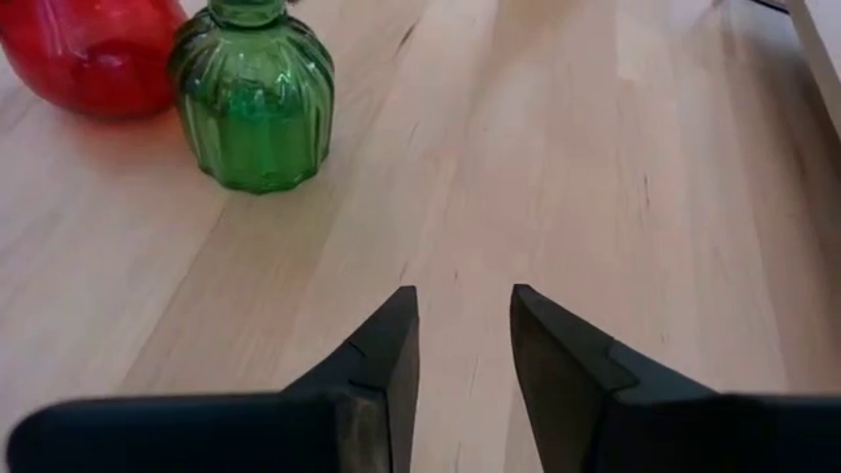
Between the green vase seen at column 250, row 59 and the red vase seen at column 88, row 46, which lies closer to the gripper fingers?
The green vase sits closer.
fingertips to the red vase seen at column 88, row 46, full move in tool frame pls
Move the gripper 142 mm left, 67 mm up and 88 mm forward.
